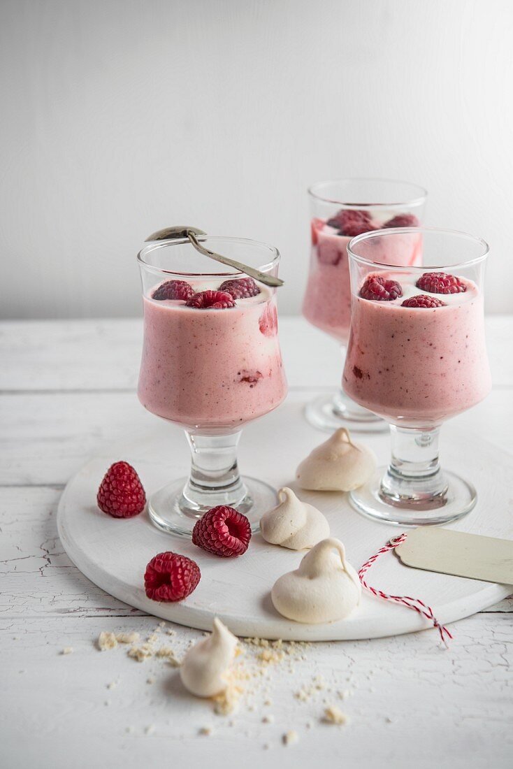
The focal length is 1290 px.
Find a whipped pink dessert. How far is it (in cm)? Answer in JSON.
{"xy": [418, 347], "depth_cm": 53.2}
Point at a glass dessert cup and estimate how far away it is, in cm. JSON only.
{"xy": [209, 375], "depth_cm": 53.0}
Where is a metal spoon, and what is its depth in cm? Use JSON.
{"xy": [212, 254], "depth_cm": 52.5}
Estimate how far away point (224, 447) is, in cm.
57.1
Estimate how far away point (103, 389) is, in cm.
72.6
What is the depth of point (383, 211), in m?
0.645
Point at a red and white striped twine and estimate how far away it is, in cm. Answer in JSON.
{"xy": [402, 598], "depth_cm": 49.4}
